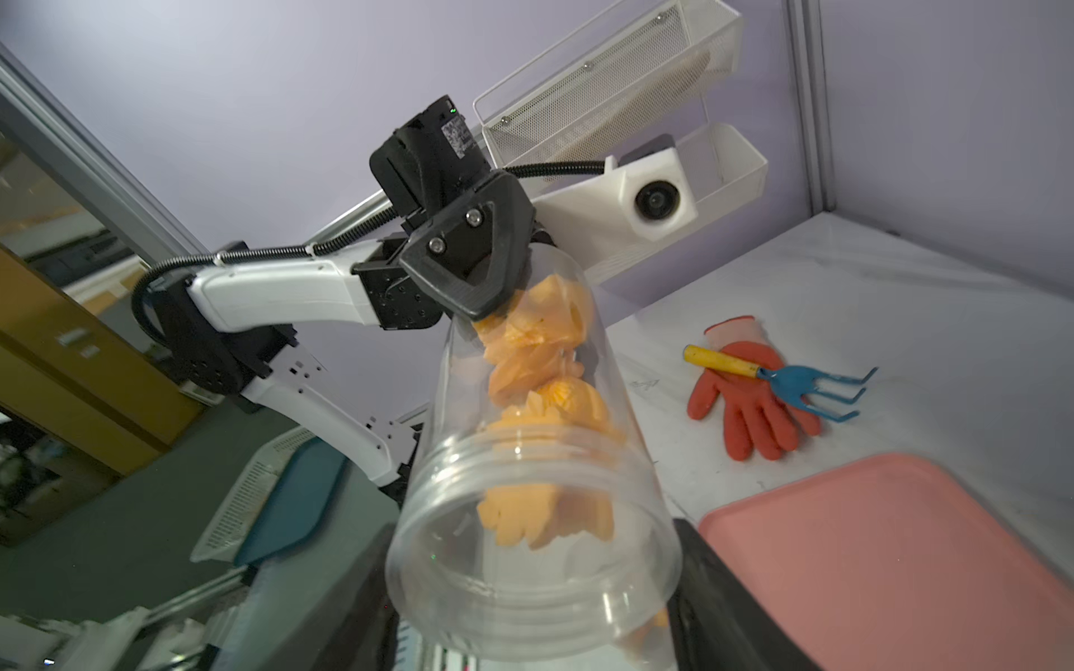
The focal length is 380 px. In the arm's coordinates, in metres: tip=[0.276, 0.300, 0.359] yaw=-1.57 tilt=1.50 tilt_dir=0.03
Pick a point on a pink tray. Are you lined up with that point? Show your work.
Pink tray: pixel (878, 562)
Where the gripper would land, going straight down: (532, 542)
Error right in the picture ≈ 0.161 m
Error up in the picture ≈ 0.120 m, ignoring height (the point only appears below the landing spot because of the viewpoint)
Picture right, in the arm's axes = (cos(yaw), sin(yaw)) = (cos(-1.57), sin(-1.57)) = (0.001, -1.000)
Picture up, in the arm's axes = (-sin(yaw), cos(yaw)) = (1.000, 0.001)
Move = error right × picture right + error up × picture up = 0.161 × (0.001, -1.000) + 0.120 × (1.000, 0.001) = (0.120, -0.161) m
Target = tip + move = (0.276, 0.300) + (0.120, -0.161) = (0.396, 0.139) m
Distance to move = √(0.120² + (-0.161)²) = 0.201 m
Lined up (within 0.02 m)? 0.201 ≥ 0.02, so no
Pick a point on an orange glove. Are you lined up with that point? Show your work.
Orange glove: pixel (758, 425)
Where the gripper would land, going straight down: (532, 542)
Error right in the picture ≈ 0.138 m
Error up in the picture ≈ 0.261 m
Picture right, in the arm's axes = (cos(yaw), sin(yaw)) = (cos(-1.57), sin(-1.57)) = (0.001, -1.000)
Picture up, in the arm's axes = (-sin(yaw), cos(yaw)) = (1.000, 0.001)
Move = error right × picture right + error up × picture up = 0.138 × (0.001, -1.000) + 0.261 × (1.000, 0.001) = (0.261, -0.138) m
Target = tip + move = (0.276, 0.300) + (0.261, -0.138) = (0.537, 0.162) m
Distance to move = √(0.261² + (-0.138)²) = 0.295 m
Lined up (within 0.02 m)? 0.295 ≥ 0.02, so no
